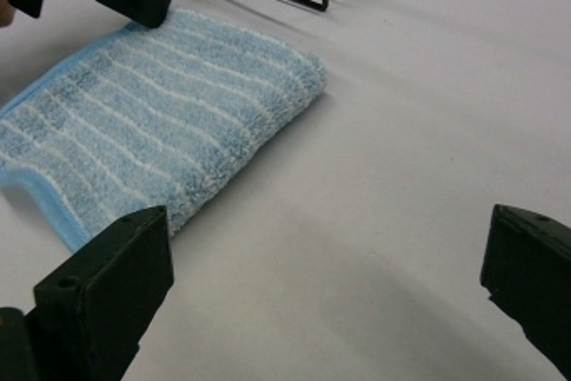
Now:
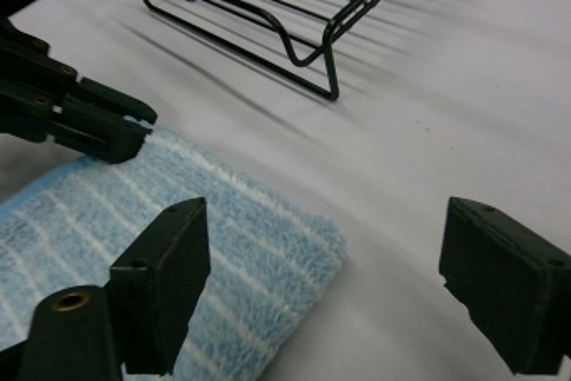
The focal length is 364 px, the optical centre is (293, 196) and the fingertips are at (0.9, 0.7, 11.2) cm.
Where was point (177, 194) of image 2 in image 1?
[206, 43]
